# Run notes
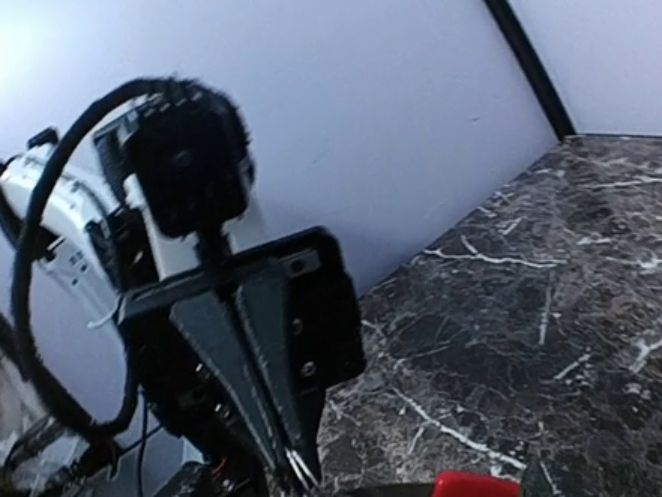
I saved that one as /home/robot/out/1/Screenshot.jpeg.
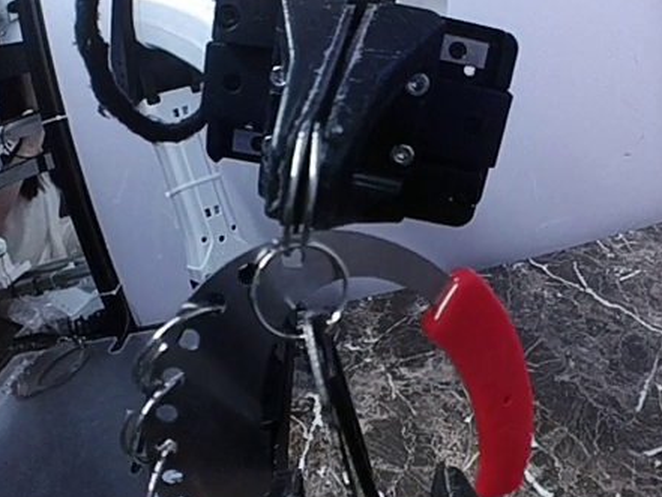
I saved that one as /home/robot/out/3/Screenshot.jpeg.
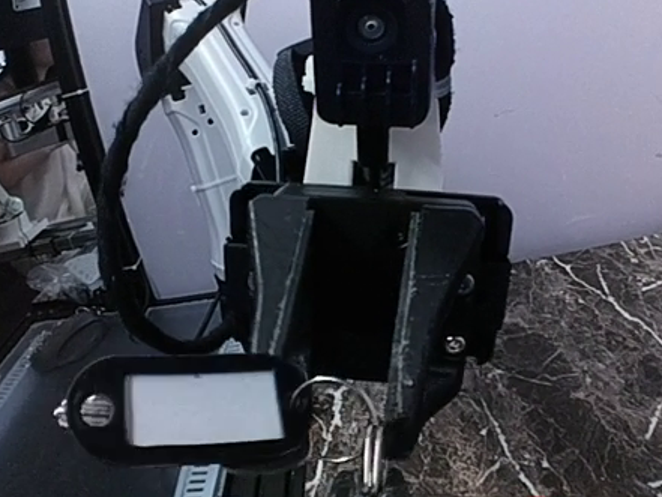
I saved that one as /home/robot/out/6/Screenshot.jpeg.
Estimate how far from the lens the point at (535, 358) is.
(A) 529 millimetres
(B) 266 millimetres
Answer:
A
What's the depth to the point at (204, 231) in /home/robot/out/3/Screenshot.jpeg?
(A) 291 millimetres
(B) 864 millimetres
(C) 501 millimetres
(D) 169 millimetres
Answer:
C
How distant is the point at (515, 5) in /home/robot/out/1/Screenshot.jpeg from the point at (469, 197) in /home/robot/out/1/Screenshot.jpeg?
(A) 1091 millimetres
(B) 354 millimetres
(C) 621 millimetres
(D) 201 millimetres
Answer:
B
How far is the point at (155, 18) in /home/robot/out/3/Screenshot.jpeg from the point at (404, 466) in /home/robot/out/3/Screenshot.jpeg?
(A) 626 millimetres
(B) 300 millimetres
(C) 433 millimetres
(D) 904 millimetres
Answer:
C
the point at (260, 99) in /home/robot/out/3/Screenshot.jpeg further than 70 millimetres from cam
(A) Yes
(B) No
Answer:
A
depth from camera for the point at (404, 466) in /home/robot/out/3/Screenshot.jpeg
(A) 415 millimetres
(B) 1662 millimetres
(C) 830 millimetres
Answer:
A
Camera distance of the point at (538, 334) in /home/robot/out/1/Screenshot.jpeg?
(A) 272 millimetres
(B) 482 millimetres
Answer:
B
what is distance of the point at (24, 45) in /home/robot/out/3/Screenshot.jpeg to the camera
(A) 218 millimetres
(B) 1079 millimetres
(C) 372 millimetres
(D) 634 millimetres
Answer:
D
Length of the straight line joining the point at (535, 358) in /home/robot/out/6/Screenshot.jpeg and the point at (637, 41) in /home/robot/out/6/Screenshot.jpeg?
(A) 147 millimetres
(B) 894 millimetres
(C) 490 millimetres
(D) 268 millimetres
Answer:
C
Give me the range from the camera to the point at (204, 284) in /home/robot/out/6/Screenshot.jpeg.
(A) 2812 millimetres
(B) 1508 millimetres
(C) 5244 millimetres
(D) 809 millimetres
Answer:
D
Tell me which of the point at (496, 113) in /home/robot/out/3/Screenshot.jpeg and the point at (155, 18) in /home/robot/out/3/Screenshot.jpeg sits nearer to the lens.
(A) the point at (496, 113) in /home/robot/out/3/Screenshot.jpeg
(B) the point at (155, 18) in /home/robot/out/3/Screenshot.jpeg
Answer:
A
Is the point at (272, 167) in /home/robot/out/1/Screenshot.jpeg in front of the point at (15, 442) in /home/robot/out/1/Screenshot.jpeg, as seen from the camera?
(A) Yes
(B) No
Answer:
A
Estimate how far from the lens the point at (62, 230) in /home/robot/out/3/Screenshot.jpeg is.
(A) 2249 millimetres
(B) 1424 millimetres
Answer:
B
